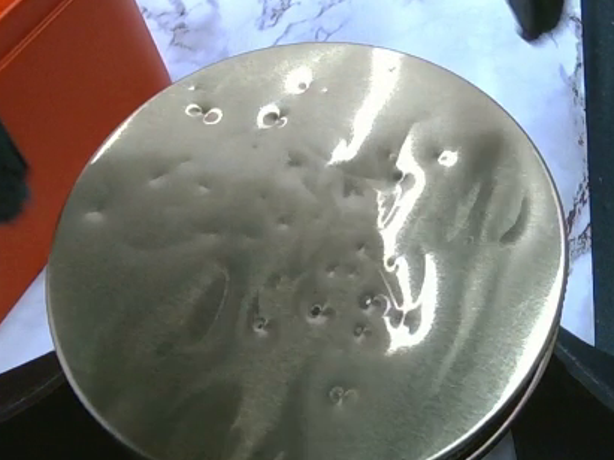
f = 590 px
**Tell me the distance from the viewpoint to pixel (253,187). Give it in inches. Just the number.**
3.7

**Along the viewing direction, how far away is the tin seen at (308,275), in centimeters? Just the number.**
8.6

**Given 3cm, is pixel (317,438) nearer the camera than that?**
nope

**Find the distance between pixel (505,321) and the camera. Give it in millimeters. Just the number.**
79

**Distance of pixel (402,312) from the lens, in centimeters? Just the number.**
8.2

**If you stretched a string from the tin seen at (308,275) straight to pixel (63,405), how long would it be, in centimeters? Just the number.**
4.2

